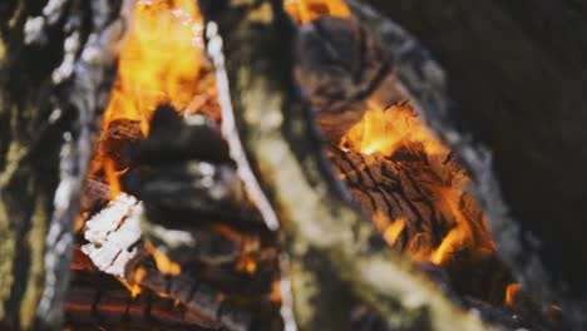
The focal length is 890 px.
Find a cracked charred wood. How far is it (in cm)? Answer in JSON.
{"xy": [423, 215], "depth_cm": 80.6}
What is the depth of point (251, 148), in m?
0.55
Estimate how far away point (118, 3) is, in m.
0.59
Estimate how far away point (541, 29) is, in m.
0.57
